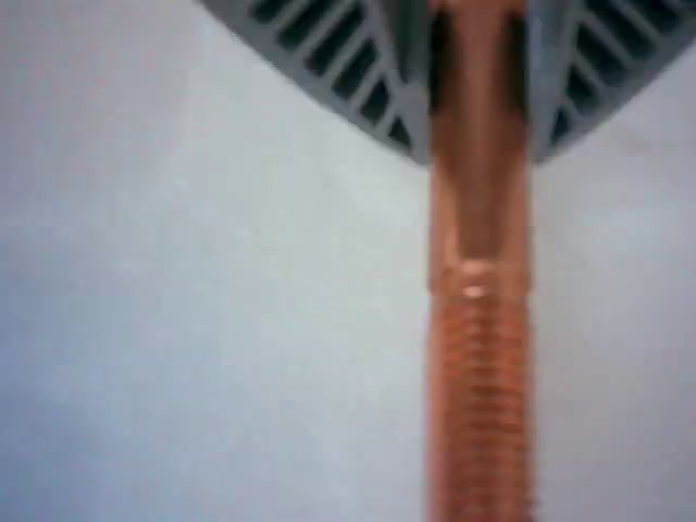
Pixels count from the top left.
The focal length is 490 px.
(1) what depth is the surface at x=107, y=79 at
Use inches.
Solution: 4.4 in.
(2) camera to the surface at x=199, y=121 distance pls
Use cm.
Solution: 11.6 cm.
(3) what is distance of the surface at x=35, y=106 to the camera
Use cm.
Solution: 11.5 cm.
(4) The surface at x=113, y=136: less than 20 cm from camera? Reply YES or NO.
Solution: YES.
